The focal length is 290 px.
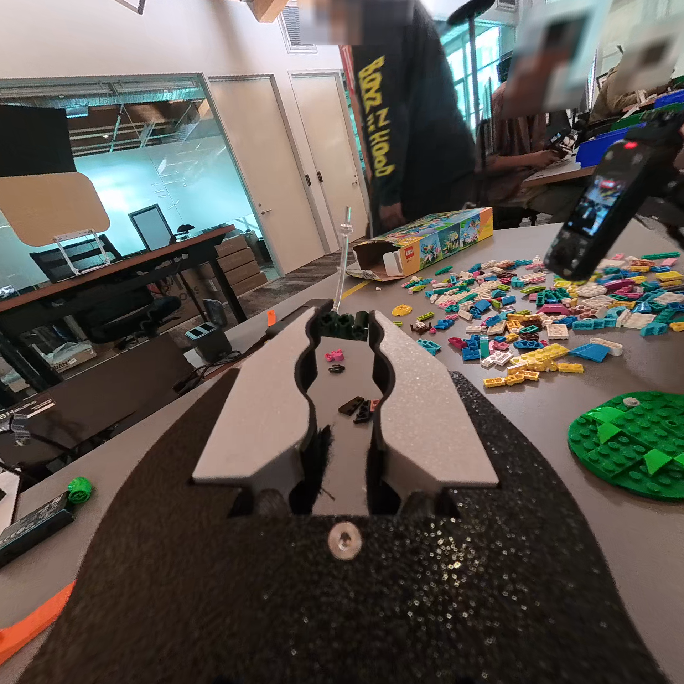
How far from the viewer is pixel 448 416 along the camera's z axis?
7.9 centimetres

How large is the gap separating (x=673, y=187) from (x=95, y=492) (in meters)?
0.576

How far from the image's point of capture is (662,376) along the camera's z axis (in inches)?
8.47

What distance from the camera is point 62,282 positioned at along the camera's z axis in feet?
3.941

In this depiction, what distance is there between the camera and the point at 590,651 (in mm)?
39

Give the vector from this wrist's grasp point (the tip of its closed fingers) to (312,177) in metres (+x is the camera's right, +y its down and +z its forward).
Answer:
(-0.452, -2.477, 4.208)

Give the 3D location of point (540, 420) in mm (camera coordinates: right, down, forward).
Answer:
(148, 58, 213)

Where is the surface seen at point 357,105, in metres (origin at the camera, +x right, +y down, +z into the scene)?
(0.042, -0.637, 0.772)

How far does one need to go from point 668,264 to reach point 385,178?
63.4 cm

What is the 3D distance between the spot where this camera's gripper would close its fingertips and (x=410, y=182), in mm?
853

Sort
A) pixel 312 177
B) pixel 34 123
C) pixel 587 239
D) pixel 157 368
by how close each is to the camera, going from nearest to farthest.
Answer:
pixel 587 239
pixel 157 368
pixel 34 123
pixel 312 177

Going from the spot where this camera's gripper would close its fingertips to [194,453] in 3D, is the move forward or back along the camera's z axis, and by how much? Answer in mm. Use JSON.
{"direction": "back", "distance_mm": 84}

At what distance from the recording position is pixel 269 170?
13.067ft

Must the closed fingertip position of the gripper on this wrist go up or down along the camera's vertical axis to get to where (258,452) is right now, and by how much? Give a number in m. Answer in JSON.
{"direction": "down", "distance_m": 0.042}

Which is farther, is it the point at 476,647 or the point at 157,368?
the point at 157,368

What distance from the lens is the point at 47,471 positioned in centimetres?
39.7

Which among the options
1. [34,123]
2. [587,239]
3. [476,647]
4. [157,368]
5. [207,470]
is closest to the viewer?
[476,647]

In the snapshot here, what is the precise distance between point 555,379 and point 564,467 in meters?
0.088

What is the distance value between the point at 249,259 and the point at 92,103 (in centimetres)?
204.5

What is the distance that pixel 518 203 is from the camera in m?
1.767

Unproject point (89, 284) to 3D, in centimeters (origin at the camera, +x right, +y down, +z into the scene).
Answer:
(-117.8, -26.9, 134.2)

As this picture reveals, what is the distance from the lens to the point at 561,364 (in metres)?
0.248

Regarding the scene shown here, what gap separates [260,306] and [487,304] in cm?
311.4

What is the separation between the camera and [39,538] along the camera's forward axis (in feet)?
0.820

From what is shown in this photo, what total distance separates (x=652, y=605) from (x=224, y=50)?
16.393 feet

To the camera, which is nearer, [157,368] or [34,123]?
[157,368]

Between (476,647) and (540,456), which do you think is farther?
(540,456)
